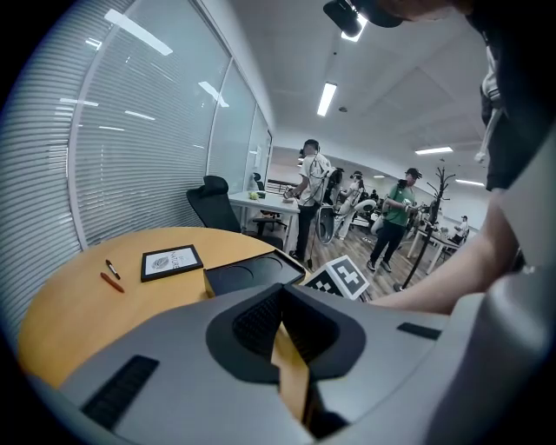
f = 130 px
what is distance of the spot at <393, 176> to the camera
3.54 m
what is distance of the spot at <294, 142> to the camera
3.77 m
what is distance of the spot at <324, 106> to the camera
2.25 m
what is distance of the spot at <369, 240> to the camera
3.14 m
